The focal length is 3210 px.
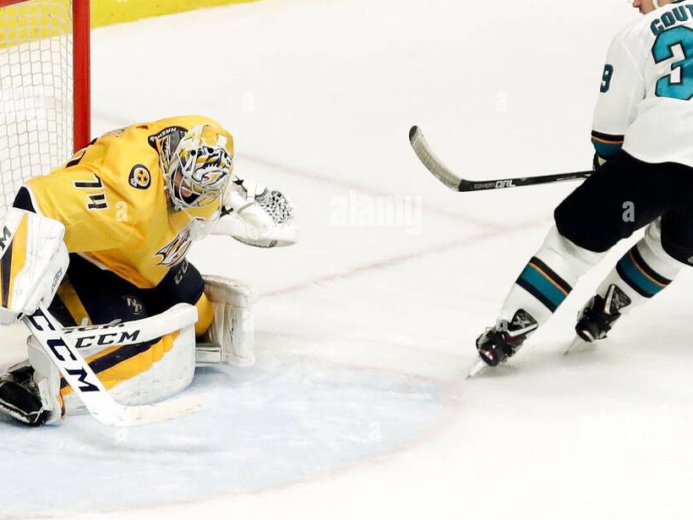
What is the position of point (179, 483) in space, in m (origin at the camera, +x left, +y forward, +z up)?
(0.31, 5.90, -0.41)

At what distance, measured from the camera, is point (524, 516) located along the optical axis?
224 inches

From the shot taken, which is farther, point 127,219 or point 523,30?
point 523,30

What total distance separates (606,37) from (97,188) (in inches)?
274

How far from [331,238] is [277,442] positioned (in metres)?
2.86

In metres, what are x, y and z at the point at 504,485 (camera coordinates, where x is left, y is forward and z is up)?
(-0.29, 5.95, -0.42)

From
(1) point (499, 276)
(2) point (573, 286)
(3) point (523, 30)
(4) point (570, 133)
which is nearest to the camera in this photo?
(2) point (573, 286)

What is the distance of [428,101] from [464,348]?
4254 millimetres

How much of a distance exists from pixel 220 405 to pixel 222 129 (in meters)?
0.59

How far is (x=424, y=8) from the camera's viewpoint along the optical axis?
536 inches

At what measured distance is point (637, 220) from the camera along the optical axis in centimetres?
680

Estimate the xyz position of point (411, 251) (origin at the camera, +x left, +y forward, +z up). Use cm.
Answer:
(-18, 894, 2)

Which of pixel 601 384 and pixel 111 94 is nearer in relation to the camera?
pixel 601 384

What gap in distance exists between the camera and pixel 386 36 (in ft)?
42.7

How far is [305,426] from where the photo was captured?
6482mm

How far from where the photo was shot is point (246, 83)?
12002 mm

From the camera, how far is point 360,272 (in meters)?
8.61

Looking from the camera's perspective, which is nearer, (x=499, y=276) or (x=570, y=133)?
(x=499, y=276)

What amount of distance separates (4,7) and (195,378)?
1.12 meters

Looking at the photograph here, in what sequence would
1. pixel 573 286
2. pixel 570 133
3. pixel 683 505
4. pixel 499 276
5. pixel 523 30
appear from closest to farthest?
1. pixel 683 505
2. pixel 573 286
3. pixel 499 276
4. pixel 570 133
5. pixel 523 30

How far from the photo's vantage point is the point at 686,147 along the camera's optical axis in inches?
265

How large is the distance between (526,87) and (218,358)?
4.99 m

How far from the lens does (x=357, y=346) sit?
750 cm
